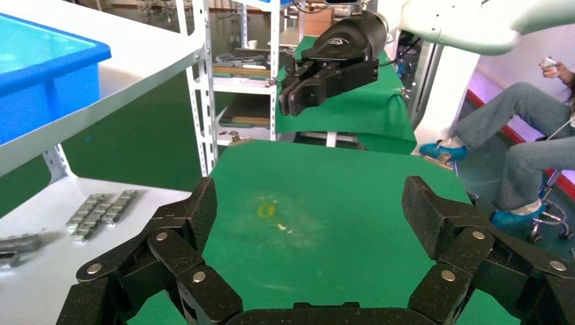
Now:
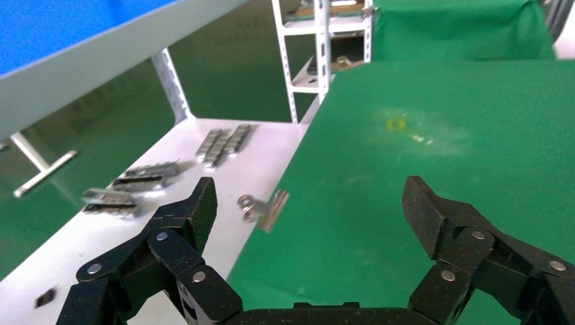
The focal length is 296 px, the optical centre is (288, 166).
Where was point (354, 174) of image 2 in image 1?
[215, 266]
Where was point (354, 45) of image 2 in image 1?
[262, 101]
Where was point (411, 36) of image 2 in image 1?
[308, 108]
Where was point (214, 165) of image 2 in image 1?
[86, 238]
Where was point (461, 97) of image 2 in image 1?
[326, 184]
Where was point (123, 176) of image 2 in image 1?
out of view
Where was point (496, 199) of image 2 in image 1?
[330, 294]
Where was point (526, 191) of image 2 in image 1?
[354, 285]
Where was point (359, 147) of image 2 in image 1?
[227, 236]
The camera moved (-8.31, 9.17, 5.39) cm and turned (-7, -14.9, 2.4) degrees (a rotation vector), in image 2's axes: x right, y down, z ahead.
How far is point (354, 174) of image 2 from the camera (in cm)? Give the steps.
Same point in image 1: (215, 266)
Lens distortion: small
With the camera's turn undone = (215, 266) rotated by (7, 14.9, -2.4) degrees = (298, 226)
Shift in x = 298 - 354 = -56 px
Pixels from centre = 298 - 288 = 10 px
Depth = (focal length × move right - pixels from centre × move ahead) / shift = (296 × (-8.31) - 10 × 5.39) / (-56) = (-2459.76 - 53.9) / (-56) = -2513.66 / (-56) = 44.9 cm
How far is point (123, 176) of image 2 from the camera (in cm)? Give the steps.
Same point in image 1: out of view, so can't triangulate
Depth ≈ 72.1 cm
